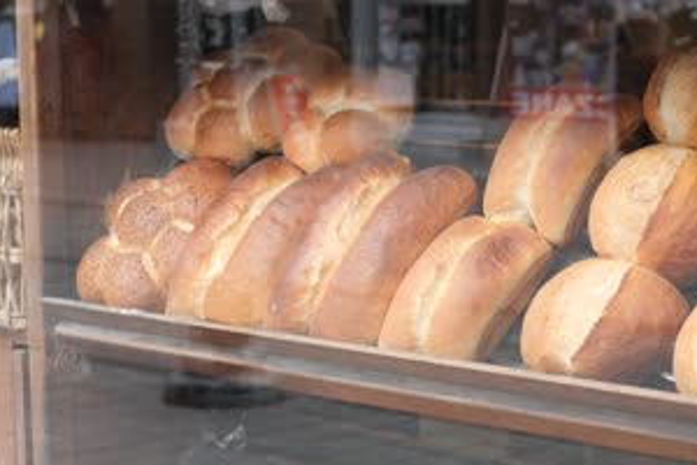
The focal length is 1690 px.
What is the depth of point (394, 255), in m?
1.854
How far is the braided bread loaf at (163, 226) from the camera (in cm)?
211.3
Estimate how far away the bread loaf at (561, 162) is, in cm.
178.8
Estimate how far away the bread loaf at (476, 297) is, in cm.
177.4
